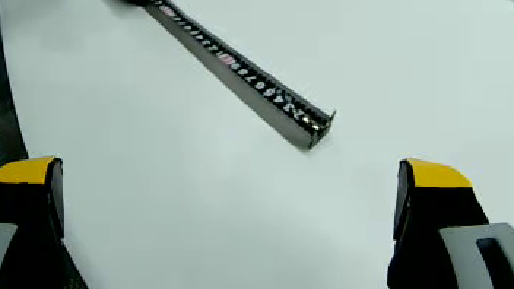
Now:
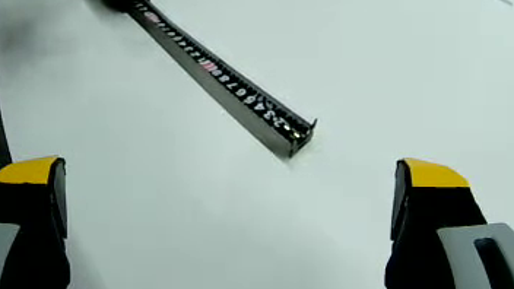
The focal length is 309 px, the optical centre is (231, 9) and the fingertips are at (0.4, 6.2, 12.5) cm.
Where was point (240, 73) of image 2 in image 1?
[258, 66]
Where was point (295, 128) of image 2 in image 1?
[314, 120]
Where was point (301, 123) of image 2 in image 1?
[320, 115]
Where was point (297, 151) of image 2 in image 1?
[316, 142]
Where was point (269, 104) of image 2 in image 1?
[288, 97]
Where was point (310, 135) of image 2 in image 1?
[328, 126]
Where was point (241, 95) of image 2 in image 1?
[260, 88]
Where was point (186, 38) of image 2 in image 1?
[202, 32]
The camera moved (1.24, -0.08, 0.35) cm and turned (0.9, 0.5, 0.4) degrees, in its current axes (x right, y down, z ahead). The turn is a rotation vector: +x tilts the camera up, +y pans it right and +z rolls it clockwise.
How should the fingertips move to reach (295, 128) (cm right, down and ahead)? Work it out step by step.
Same point in image 1: (314, 120)
Lens distortion: too large to triangulate
Depth by eye ≈ 19.5 cm
Right of the camera ≈ 4.3 cm
Down from the camera ≈ 8.0 cm
From the fingertips = (right, down, depth) - fingertips = (4.3, 8.0, 19.5) - (0.4, 6.2, 12.5) = (3.9, 1.8, 7.0) cm
Between the fingers? no
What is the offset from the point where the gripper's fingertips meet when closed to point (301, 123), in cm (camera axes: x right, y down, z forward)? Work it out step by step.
Same point in image 1: (320, 115)
Lens distortion: too large to triangulate
Depth by eye ≈ 19.8 cm
Right of the camera ≈ 4.8 cm
Down from the camera ≈ 7.8 cm
From the fingertips = (right, down, depth) - fingertips = (4.8, 7.8, 19.8) - (0.4, 6.2, 12.5) = (4.4, 1.6, 7.3) cm
Between the fingers? no
